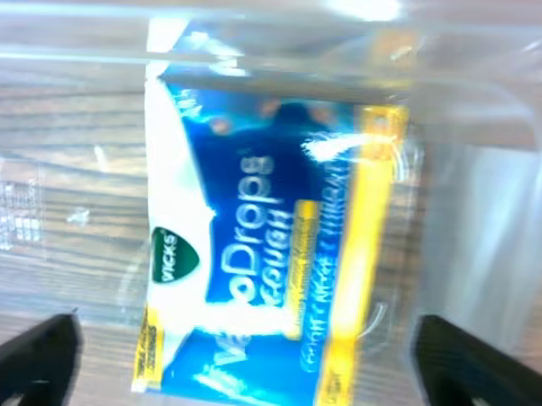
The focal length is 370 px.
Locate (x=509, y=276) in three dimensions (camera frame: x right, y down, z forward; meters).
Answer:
(0.101, 0.031, 0.163)

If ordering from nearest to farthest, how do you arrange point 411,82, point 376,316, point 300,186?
1. point 300,186
2. point 411,82
3. point 376,316

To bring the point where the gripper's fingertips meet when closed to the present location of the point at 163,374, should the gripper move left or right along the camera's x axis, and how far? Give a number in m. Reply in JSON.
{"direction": "left", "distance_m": 0.031}

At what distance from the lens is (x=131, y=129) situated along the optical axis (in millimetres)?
157

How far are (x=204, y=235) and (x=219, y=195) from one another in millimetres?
14

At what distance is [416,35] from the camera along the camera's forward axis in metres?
0.145

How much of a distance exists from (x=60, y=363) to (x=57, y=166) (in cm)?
10.8

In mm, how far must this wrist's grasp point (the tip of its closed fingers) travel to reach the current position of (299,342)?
34

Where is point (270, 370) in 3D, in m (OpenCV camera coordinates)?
(0.000, 0.057, 0.124)

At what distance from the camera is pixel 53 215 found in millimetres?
167

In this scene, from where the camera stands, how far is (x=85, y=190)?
163 millimetres

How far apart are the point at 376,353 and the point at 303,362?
6.4 centimetres

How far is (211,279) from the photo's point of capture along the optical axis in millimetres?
118

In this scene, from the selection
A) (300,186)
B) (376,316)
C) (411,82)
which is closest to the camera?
(300,186)

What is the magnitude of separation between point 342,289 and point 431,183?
0.223 ft

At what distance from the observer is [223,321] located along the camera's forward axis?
12.2 cm

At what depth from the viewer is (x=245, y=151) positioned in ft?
0.366

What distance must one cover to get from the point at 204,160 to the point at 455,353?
0.081 meters

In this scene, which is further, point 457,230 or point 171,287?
point 457,230

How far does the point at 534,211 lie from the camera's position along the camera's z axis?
0.157 meters

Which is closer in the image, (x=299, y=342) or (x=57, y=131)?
(x=299, y=342)

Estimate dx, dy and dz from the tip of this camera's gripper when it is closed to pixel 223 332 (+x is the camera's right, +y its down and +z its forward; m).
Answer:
(-0.008, 0.009, 0.028)

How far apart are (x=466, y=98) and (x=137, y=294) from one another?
167 millimetres

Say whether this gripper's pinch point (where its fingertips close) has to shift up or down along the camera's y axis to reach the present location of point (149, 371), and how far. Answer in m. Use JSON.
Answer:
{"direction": "down", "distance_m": 0.026}

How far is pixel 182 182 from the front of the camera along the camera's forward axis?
0.113m

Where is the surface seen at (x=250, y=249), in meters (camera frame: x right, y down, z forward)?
(-0.007, 0.015, 0.116)
